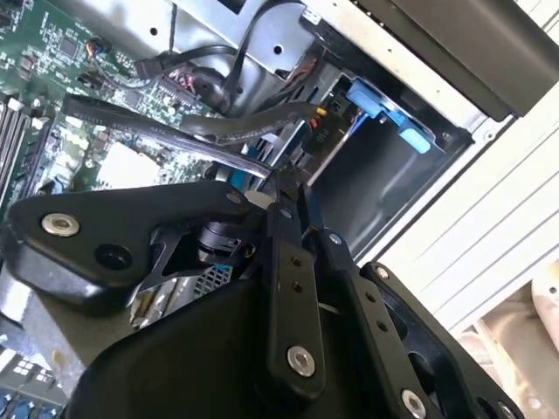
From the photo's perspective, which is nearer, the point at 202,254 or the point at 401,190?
the point at 202,254

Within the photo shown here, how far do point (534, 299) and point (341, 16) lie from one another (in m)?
0.71

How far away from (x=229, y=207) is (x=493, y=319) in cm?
69.4

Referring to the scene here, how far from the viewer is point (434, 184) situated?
0.17 metres

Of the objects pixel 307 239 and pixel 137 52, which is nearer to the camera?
pixel 307 239

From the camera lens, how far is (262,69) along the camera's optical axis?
0.962 ft

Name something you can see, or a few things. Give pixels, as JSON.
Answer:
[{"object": "blue carrier", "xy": [384, 113]}]

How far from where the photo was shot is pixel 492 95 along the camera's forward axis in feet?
0.48

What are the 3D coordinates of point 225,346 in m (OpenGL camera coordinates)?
(-0.010, -0.027, -0.068)

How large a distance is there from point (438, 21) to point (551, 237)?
36.1 centimetres

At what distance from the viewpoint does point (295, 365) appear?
0.06 metres

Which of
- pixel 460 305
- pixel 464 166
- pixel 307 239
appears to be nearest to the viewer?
pixel 307 239

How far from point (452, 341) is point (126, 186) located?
303 millimetres

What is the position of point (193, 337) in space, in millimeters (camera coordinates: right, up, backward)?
(-16, -25, -66)

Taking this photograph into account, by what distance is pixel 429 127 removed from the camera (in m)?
0.17

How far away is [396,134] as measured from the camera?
23.7 cm

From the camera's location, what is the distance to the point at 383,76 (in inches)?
6.24

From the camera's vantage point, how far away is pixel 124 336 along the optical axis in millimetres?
66
